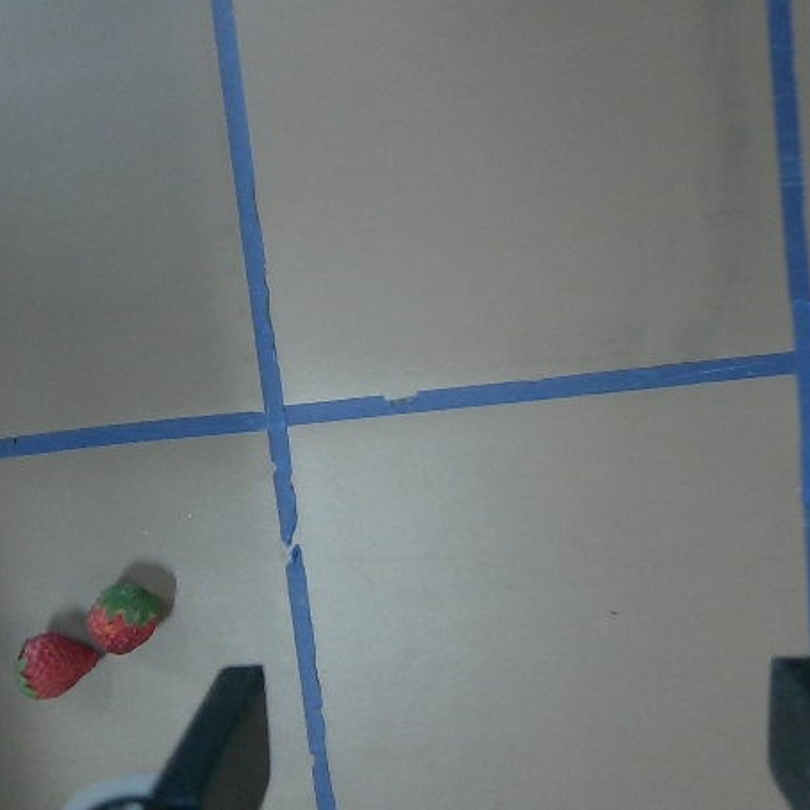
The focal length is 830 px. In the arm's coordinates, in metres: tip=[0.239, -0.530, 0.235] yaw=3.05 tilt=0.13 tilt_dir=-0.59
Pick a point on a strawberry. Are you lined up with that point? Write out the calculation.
Strawberry: pixel (52, 662)
Where the gripper would land: (538, 488)
Offset right in the picture ≈ -0.236 m
Offset up in the picture ≈ -0.083 m
Picture right, in the arm's axes = (cos(yaw), sin(yaw)) = (cos(3.05), sin(3.05)) = (-0.996, 0.091)
Picture up, in the arm's axes = (-sin(yaw), cos(yaw)) = (-0.091, -0.996)
Move = offset right * picture right + offset up * picture up = -0.236 * (-0.996, 0.091) + (-0.083) * (-0.091, -0.996) = (0.243, 0.061) m
Target = tip + move = (0.239, -0.530) + (0.243, 0.061) = (0.482, -0.469) m
Length of the move = sqrt(0.243^2 + 0.061^2) = 0.251 m
Lined up (within 0.02 m)? 0.251 >= 0.02, so no
